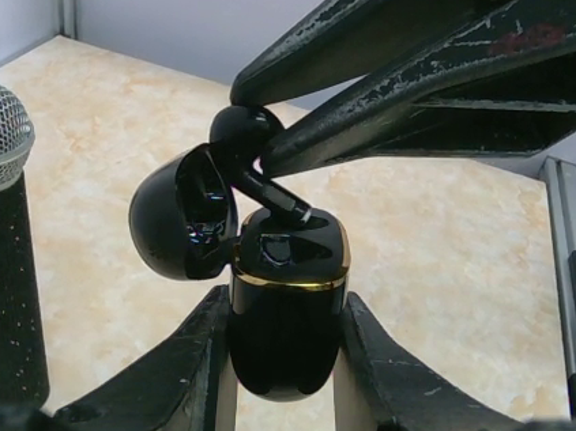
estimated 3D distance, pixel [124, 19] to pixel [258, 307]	86 cm
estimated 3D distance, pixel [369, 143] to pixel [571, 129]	5 cm
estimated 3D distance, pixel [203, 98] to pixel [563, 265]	48 cm
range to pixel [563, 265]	62 cm
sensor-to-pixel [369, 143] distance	14 cm
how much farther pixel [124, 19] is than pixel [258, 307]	77 cm
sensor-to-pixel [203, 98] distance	77 cm
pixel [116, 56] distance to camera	83 cm
